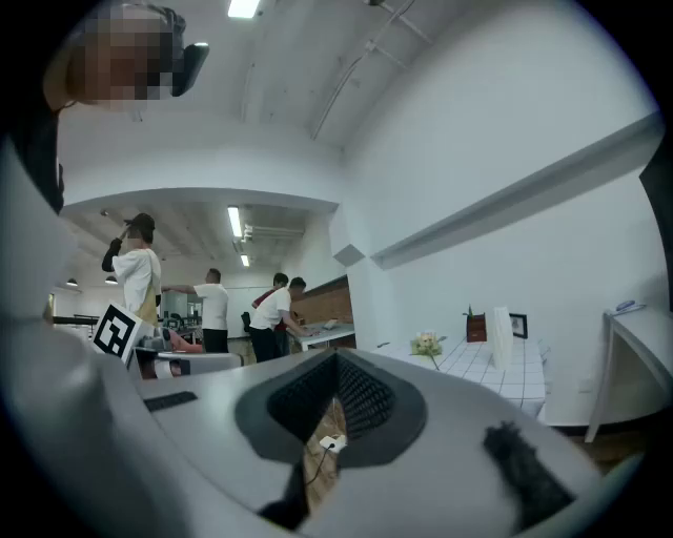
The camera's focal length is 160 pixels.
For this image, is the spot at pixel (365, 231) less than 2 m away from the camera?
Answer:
yes
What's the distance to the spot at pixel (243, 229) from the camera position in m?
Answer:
About 3.19 m from the camera.
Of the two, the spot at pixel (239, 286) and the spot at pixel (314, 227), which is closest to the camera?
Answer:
the spot at pixel (314, 227)
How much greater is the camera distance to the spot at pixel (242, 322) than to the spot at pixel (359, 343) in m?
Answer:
Roughly 3.99 m.
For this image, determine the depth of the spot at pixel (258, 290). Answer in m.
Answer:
The spot at pixel (258, 290) sits about 6.15 m away.
